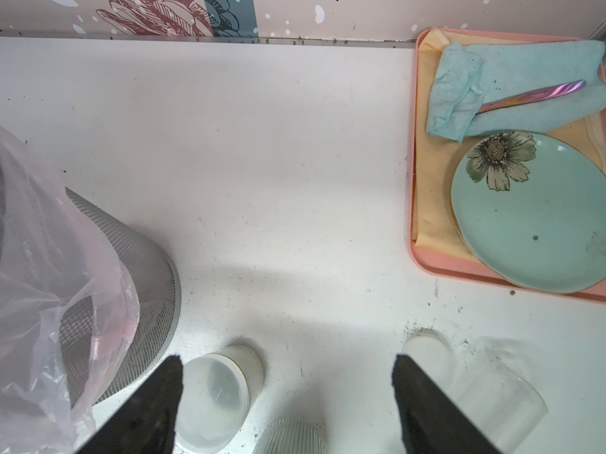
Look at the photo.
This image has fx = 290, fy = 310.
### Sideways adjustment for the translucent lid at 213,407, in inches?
2.2 in left

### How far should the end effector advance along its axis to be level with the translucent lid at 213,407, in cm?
7.3 cm

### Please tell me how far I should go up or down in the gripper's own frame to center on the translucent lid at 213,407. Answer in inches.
5.7 in down

